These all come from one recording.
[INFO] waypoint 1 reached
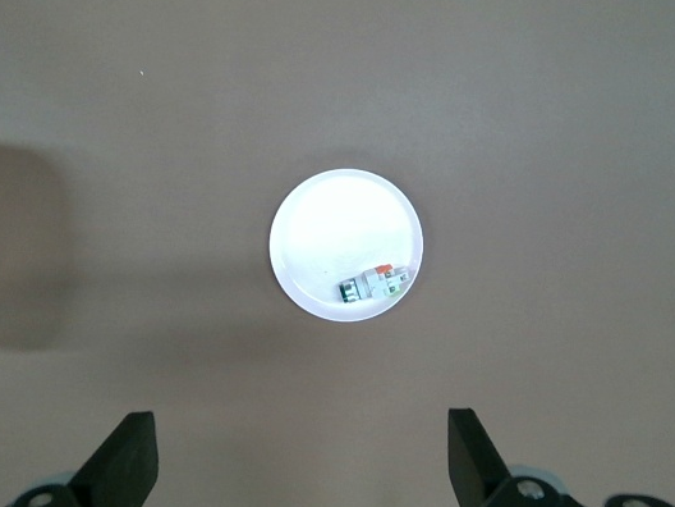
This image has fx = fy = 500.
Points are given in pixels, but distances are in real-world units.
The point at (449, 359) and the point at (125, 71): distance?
~52.9 cm
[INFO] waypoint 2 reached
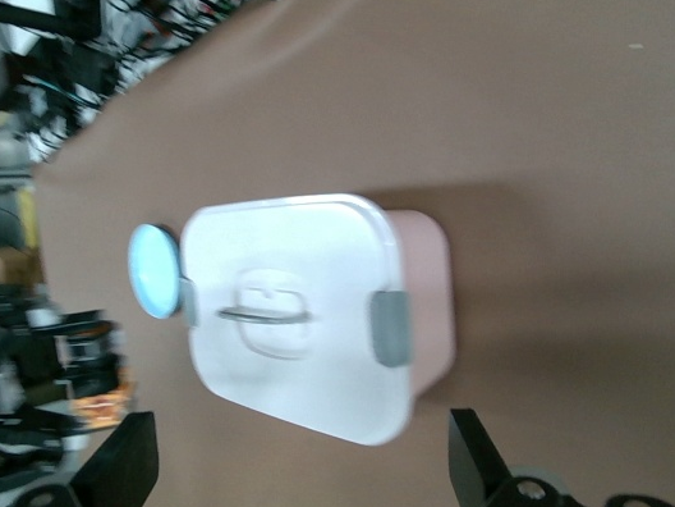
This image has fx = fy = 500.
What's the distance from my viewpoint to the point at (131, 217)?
~102.9 cm
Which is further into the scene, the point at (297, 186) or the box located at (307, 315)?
The point at (297, 186)
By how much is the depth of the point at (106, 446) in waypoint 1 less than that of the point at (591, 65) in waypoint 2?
30.1 cm
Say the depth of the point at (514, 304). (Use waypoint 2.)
~50.4 cm
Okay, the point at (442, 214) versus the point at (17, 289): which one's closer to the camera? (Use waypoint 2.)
The point at (17, 289)
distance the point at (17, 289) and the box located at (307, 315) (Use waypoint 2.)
~24.7 cm
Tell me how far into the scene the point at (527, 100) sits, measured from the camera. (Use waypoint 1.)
~59.0 cm
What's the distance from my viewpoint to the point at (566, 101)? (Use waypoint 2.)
~44.6 cm
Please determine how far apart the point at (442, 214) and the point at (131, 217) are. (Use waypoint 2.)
~73.3 cm
